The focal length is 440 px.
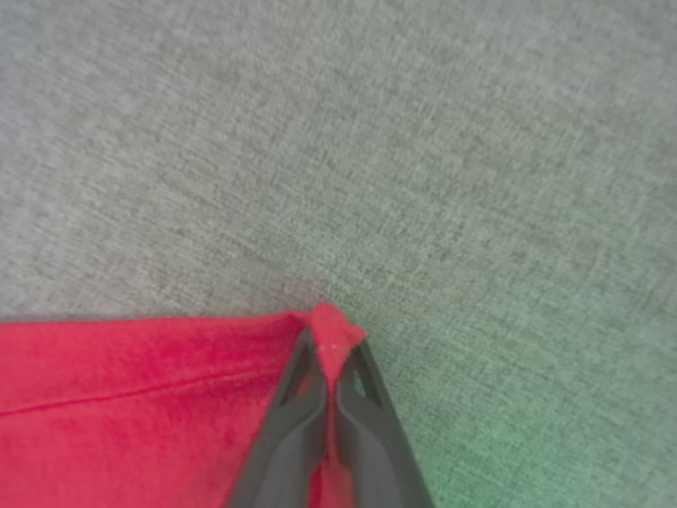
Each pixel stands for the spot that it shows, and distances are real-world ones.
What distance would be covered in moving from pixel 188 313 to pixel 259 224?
0.02 metres

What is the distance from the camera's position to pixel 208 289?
0.09 meters

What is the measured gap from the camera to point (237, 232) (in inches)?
3.47

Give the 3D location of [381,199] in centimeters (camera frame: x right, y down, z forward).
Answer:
(0.8, -1.1, 8.8)

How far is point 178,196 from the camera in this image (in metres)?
0.09

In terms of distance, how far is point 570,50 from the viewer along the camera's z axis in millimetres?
88

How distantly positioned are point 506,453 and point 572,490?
0.02m

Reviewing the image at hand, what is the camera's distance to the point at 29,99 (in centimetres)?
8.6

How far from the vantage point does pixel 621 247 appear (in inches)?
3.55

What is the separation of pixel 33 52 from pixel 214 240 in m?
0.05

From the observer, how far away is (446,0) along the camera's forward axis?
87 mm

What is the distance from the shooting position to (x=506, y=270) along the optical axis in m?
0.09

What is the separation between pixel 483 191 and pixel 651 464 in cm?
6.9

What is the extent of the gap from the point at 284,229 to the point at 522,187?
1.89 inches

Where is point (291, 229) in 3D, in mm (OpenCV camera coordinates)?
(-9, -5, 88)

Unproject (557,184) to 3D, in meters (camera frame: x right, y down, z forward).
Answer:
(0.043, -0.014, 0.089)

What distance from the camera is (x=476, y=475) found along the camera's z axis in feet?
0.31
